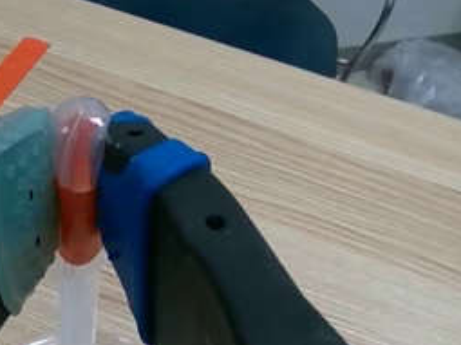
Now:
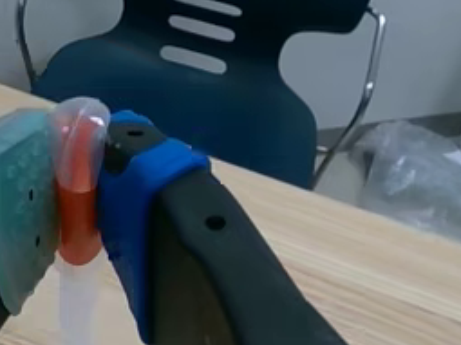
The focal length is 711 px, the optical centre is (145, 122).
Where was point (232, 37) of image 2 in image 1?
out of view
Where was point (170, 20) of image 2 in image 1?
out of view
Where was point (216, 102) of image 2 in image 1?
[235, 14]
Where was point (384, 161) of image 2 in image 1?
[403, 79]
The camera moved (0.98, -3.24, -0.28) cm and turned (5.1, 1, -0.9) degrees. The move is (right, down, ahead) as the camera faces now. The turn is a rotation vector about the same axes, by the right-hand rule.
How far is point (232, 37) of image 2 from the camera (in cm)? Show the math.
In image 1: out of view, so can't triangulate
Depth ≈ 108.8 cm
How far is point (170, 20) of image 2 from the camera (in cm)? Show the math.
In image 1: out of view, so can't triangulate
Depth ≈ 110.5 cm
